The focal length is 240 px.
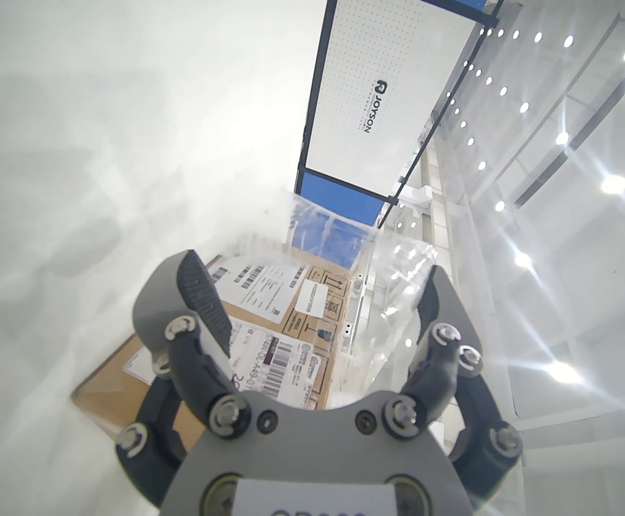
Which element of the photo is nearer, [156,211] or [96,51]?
[96,51]

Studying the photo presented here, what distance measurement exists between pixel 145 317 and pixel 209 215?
6.33 inches

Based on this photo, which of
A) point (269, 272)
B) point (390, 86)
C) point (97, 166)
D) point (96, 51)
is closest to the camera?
point (96, 51)

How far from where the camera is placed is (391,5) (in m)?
1.430

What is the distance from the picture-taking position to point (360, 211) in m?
2.624

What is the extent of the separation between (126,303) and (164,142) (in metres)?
0.112

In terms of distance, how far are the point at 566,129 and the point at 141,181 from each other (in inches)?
258.87

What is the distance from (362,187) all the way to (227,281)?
93.43 inches

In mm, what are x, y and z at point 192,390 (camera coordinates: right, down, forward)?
(-36, 38, 65)

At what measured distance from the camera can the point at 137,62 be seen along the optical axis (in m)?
0.104

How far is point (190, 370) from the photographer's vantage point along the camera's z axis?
6.7cm

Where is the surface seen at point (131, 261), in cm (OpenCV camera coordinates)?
(-12.4, 0.2, 14.9)

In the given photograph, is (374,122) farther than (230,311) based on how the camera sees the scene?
Yes

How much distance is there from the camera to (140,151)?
127 mm

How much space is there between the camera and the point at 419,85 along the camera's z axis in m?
1.699

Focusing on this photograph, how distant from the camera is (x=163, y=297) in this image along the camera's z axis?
0.269ft

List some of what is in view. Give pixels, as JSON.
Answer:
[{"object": "clear plastic film", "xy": [385, 288]}]

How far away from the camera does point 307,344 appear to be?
0.210 metres
